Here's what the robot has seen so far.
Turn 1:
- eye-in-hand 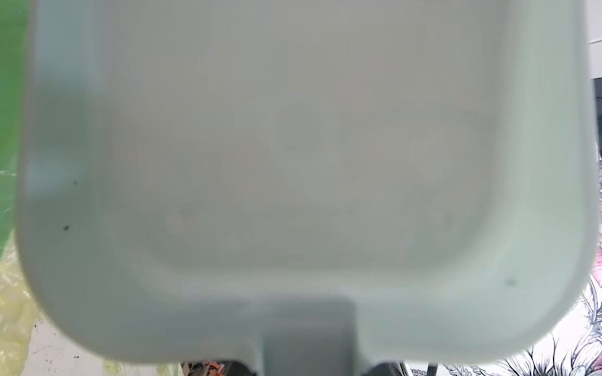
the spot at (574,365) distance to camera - 33 inches
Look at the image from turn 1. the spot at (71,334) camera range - 3 inches
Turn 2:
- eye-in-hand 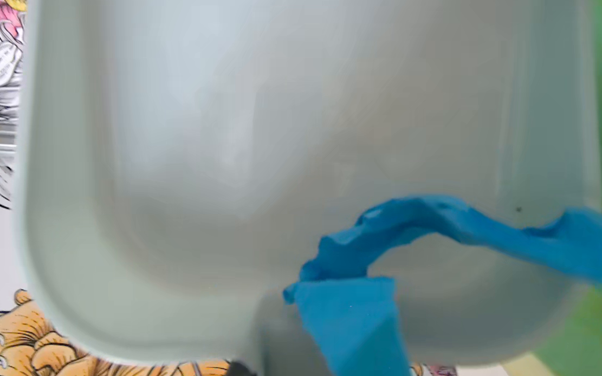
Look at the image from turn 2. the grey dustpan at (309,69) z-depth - 4 inches
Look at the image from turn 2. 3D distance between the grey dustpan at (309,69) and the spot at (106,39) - 2 inches
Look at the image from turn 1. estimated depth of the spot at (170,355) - 3 inches
